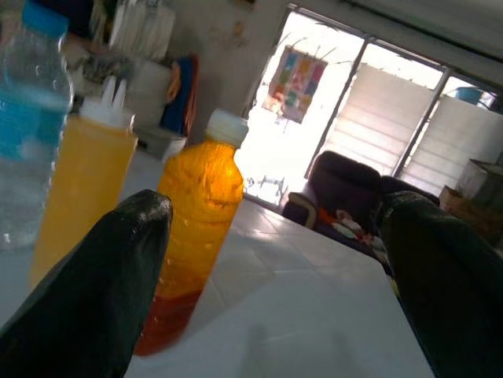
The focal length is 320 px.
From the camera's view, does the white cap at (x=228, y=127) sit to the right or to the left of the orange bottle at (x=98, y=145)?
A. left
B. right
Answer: B.
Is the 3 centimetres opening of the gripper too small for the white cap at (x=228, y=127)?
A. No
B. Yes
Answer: A.
